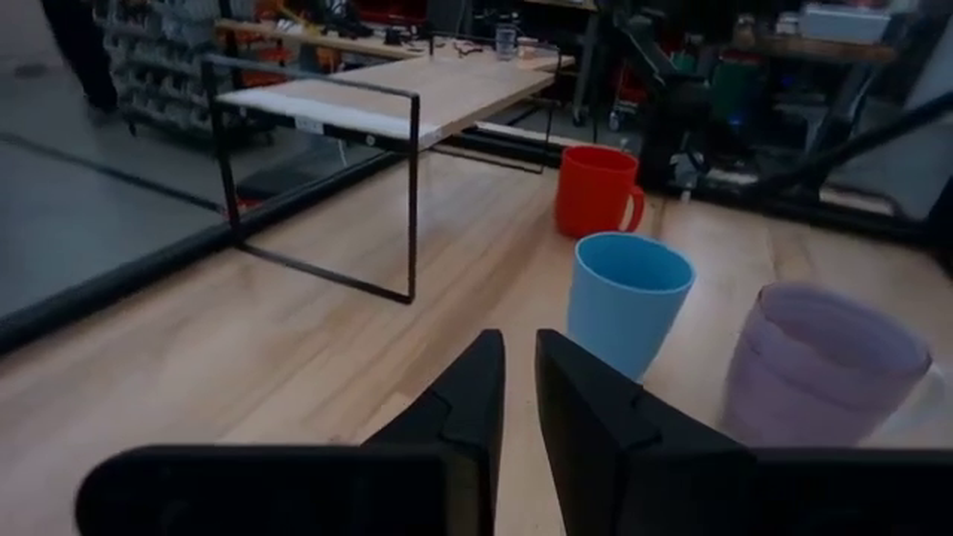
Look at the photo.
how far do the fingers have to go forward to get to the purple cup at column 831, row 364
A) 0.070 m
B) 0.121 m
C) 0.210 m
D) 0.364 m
B)
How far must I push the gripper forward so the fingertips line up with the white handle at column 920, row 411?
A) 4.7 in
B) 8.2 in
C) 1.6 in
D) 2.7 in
B)
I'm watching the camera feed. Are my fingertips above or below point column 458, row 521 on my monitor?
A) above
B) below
A)
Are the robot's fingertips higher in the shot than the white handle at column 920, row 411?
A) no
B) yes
B)
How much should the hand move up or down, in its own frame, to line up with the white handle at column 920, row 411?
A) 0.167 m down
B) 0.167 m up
A)
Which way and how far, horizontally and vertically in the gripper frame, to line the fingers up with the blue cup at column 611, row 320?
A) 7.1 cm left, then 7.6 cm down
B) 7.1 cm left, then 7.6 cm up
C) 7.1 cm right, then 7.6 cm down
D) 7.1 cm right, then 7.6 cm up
C)
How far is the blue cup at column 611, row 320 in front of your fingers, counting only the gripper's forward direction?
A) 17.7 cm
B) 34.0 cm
A)
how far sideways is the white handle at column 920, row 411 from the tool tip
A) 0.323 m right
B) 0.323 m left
A)
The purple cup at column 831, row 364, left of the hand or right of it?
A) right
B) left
A)
